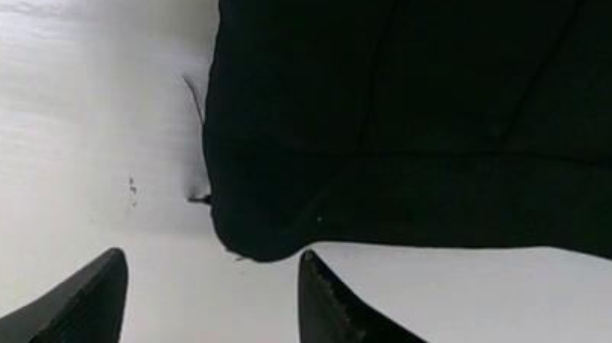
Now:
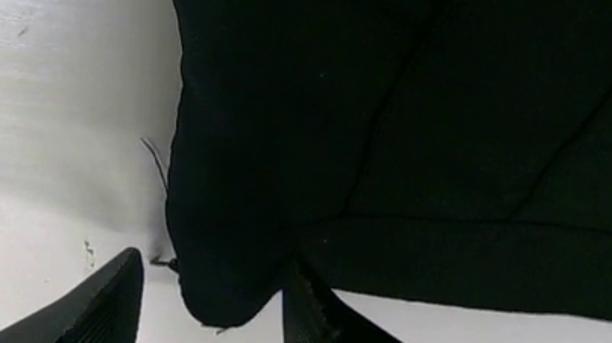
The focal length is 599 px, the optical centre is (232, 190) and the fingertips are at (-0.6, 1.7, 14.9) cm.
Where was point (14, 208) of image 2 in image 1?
[70, 144]
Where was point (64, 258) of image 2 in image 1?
[112, 195]
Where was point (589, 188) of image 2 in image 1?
[568, 115]
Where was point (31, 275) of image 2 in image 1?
[81, 213]
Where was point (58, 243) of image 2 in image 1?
[107, 180]
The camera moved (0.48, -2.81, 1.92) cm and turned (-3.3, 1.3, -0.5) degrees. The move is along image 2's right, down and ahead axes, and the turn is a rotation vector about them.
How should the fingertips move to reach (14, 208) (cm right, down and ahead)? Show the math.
Same point in image 1: (70, 144)
Lens distortion: small
Without the rotation = (70, 144) rotated by (3.3, -1.3, 0.5) degrees = (55, 107)
Parallax in y = 107 − 208 = -101 px
Pixels from centre = 107 − 190 = -83 px
Depth = (focal length × move down − pixels from centre × move ahead) ÷ parallax = (599 × (-2.81) − (-83) × 1.92) ÷ (-101) = (-1683.19 − (-159.36)) ÷ (-101) = -1523.83 ÷ (-101) = 15.1 cm
Right of the camera = (x − centre x) × depth ÷ focal length = (14 − 232) × 15.1 ÷ 599 = -5.5 cm
Down from the camera = (y − centre y) × depth ÷ focal length = (208 − 190) × 15.1 ÷ 599 = 0.5 cm
From the fingertips = (right, down, depth) − fingertips = (-5.5, 0.5, 15.1) − (-0.6, 1.7, 14.9) = (-4.9, -1.2, 0.2) cm
Is that point where the fingertips would close? maybe
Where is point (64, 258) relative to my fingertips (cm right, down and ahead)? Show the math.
Same point in image 1: (112, 195)
Lens distortion: small
Without the rotation = (112, 195) rotated by (3.3, -1.3, 0.5) degrees = (98, 159)
Parallax in y = 159 − 258 = -99 px
Pixels from centre = 159 − 190 = -31 px
Depth = (focal length × move down − pixels from centre × move ahead) ÷ parallax = (599 × (-2.81) − (-31) × 1.92) ÷ (-99) = (-1683.19 − (-59.52)) ÷ (-99) = -1623.67 ÷ (-99) = 16.4 cm
Right of the camera = (x − centre x) × depth ÷ focal length = (64 − 232) × 16.4 ÷ 599 = -4.6 cm
Down from the camera = (y − centre y) × depth ÷ focal length = (258 − 190) × 16.4 ÷ 599 = 1.9 cm
From the fingertips = (right, down, depth) − fingertips = (-4.6, 1.9, 16.4) − (-0.6, 1.7, 14.9) = (-4.0, 0.2, 1.5) cm
Is that point where the fingertips would close? maybe
